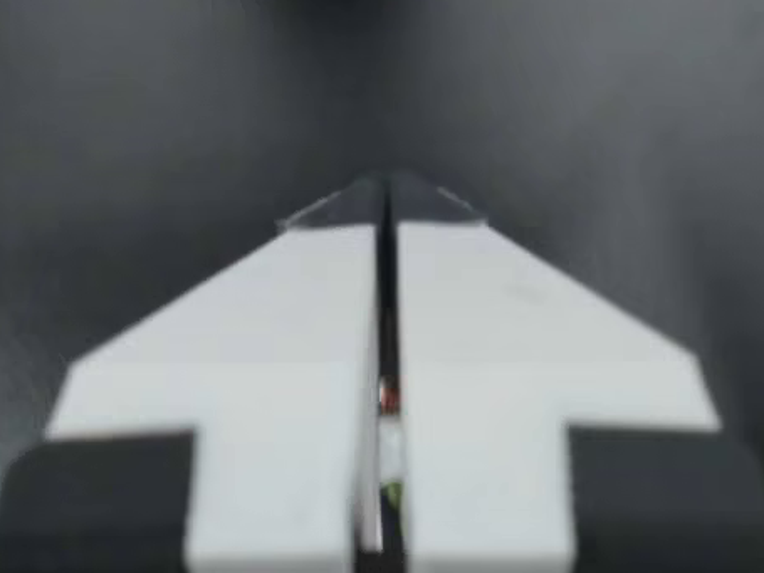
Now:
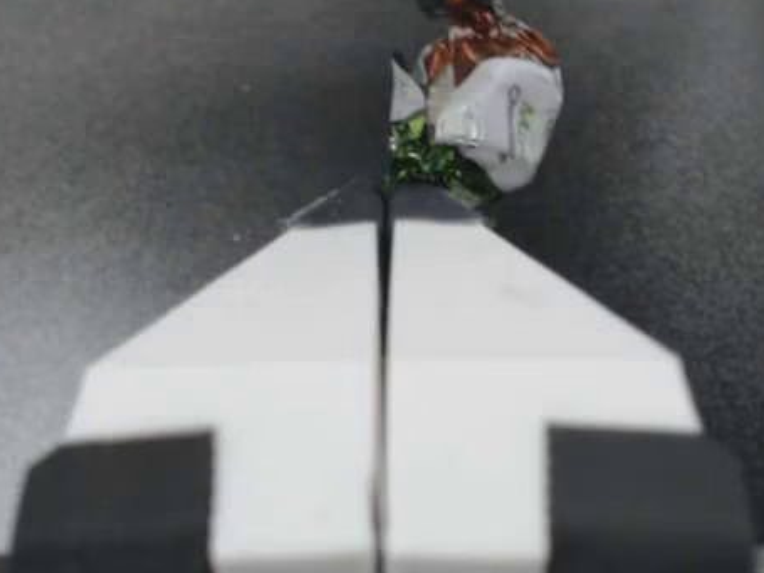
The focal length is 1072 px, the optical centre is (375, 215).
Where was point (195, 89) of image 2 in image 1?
[130, 214]
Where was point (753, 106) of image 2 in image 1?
[654, 255]
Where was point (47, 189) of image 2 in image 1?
out of view
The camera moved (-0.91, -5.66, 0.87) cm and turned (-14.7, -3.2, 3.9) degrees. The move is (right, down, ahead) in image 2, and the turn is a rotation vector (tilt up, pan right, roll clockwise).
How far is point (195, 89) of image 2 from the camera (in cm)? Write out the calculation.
In image 1: (130, 214)
Lens distortion: small
Without the rotation = (130, 214) rotated by (14.7, 3.2, -3.9) degrees = (177, -50)
Shift in y = -50 - 89 = -139 px
Pixels from centre = -50 - 215 = -265 px
Depth = (focal length * move down - pixels from centre * move ahead) / shift = (1072 * (-5.66) - (-265) * 0.87) / (-139) = (-6067.52 - (-230.55)) / (-139) = -5836.97 / (-139) = 42.0 cm
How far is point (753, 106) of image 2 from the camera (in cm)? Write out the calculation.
In image 1: (654, 255)
Lens distortion: small
Without the rotation = (654, 255) rotated by (14.7, 3.2, -3.9) degrees = (720, -48)
Shift in y = -48 - 106 = -154 px
Pixels from centre = -48 - 215 = -263 px
Depth = (focal length * move down - pixels from centre * move ahead) / shift = (1072 * (-5.66) - (-263) * 0.87) / (-154) = (-6067.52 - (-228.81)) / (-154) = -5838.71 / (-154) = 37.9 cm
